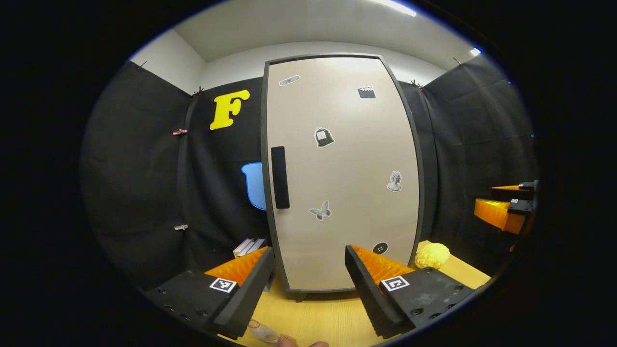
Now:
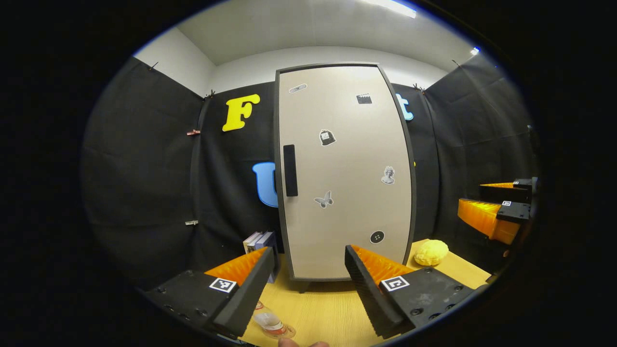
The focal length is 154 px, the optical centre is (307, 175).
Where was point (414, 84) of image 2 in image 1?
[412, 81]
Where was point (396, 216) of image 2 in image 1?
[401, 225]
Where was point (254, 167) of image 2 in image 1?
[243, 168]
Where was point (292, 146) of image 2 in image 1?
[282, 148]
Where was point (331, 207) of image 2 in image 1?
[329, 217]
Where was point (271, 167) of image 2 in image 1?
[260, 168]
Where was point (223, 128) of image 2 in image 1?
[211, 126]
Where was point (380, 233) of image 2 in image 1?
[384, 244]
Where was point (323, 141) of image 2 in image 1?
[319, 142]
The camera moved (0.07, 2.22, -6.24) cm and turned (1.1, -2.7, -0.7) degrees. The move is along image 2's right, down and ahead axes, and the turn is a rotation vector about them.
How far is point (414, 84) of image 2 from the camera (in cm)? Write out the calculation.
Same point in image 1: (412, 81)
Lens distortion: too large to triangulate
Depth: about 91.1 cm
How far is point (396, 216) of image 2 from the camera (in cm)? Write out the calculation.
Same point in image 1: (401, 225)
Lens distortion: too large to triangulate
Depth: about 35.7 cm
